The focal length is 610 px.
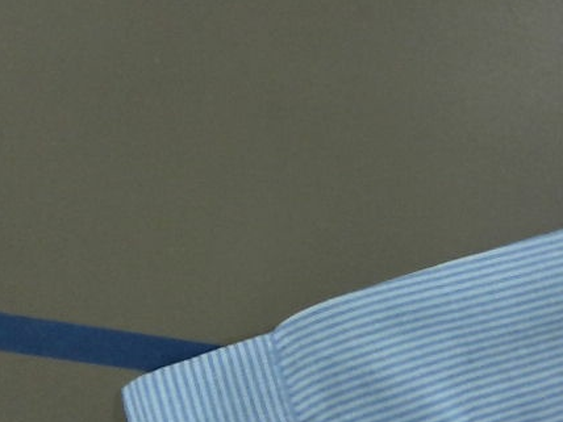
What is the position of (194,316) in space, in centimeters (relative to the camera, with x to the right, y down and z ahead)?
(-2.5, 3.0, 17.0)

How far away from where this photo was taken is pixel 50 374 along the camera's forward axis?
0.163m

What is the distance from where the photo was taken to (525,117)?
0.626 feet

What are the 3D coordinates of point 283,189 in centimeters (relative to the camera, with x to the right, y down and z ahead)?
(0.1, -0.6, 17.8)

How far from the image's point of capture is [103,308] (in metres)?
0.167

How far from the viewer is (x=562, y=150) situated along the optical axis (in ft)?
0.625

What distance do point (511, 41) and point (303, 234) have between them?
90 mm

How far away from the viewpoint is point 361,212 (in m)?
0.180

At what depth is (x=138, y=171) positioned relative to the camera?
0.174m

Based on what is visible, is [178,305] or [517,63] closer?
[178,305]

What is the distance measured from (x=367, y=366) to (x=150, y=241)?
0.231ft

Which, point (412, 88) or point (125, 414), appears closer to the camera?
point (125, 414)

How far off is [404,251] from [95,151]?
0.094 m

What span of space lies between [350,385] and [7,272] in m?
0.100

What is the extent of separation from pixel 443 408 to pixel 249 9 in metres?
0.129

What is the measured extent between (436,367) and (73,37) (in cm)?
14.1

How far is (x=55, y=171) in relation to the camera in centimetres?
17.2

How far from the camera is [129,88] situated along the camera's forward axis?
0.178 metres

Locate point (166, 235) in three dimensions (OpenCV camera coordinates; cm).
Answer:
(-3.3, 0.7, 17.2)

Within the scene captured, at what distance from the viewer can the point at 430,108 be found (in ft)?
0.616
